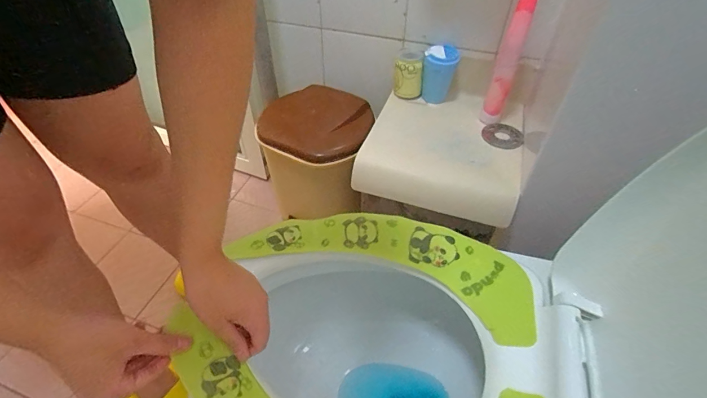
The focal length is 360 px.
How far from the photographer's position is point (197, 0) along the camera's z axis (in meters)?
0.265

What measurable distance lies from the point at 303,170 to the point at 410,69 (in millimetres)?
341

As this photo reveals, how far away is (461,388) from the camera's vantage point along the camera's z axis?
0.543 m

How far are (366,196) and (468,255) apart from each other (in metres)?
0.308

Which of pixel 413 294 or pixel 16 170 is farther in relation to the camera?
pixel 413 294

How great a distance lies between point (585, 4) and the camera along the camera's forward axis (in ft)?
2.076

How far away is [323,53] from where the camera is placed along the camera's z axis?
0.921m

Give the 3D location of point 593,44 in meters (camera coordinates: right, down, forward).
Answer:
(0.398, -0.257, 0.601)

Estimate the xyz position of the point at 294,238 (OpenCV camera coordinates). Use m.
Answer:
(-0.082, 0.054, 0.501)

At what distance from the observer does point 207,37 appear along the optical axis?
0.278 m

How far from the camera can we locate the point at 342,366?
58.6 cm

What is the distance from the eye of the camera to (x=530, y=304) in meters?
0.429

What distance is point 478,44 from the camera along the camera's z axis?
79.8 centimetres

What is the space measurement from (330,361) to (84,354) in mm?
351

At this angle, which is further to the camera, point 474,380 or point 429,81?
point 429,81

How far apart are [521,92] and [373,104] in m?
0.352

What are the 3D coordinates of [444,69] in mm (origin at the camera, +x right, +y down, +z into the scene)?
(200, -285, 793)

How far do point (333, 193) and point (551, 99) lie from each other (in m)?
0.512

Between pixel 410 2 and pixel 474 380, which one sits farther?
pixel 410 2

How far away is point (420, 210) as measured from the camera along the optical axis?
2.258 ft

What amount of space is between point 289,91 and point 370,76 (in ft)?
0.737

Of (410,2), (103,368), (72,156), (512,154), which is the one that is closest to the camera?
(103,368)

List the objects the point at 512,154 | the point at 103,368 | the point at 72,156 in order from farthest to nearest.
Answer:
the point at 512,154
the point at 72,156
the point at 103,368
